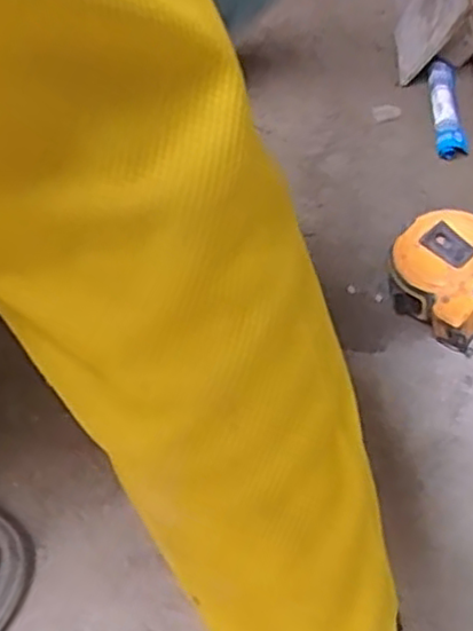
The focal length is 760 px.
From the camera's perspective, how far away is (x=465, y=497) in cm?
42.2

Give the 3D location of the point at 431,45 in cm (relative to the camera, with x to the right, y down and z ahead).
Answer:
(15.9, -21.9, 59.9)

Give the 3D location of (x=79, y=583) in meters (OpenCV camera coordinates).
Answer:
(-0.086, 0.152, 0.442)

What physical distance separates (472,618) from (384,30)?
489 mm

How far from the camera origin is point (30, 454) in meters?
0.499

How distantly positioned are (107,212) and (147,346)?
0.032m

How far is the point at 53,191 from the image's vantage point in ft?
0.539

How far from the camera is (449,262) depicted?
0.470 m

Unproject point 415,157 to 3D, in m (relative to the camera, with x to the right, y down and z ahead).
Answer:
(0.141, -0.123, 0.578)

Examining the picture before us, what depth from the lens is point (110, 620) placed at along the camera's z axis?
1.392ft

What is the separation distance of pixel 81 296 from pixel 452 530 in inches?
12.24

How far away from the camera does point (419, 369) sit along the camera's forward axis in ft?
1.544

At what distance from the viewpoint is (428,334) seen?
1.581 ft

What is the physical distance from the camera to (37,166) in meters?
0.161

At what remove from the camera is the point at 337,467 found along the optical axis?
0.193 meters
